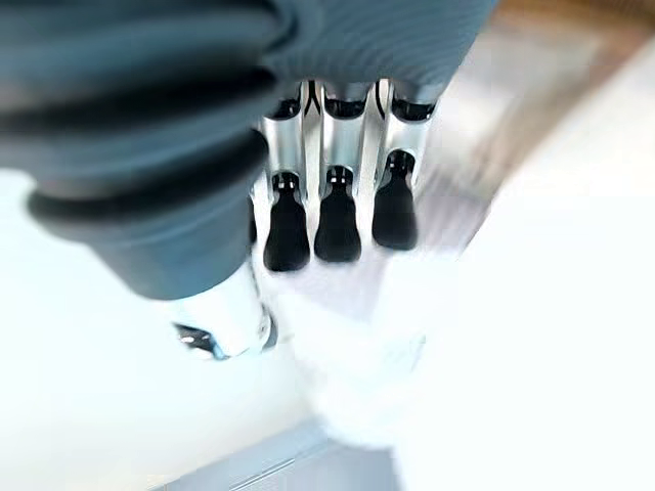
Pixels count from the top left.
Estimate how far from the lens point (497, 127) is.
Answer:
21.6 centimeters
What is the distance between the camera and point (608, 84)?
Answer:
18.3 centimeters
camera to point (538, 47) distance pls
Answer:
19.1 centimeters
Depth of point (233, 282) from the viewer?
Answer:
21.8 centimeters
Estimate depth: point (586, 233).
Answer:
21.0 centimeters
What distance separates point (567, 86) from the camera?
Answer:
19.3 centimeters
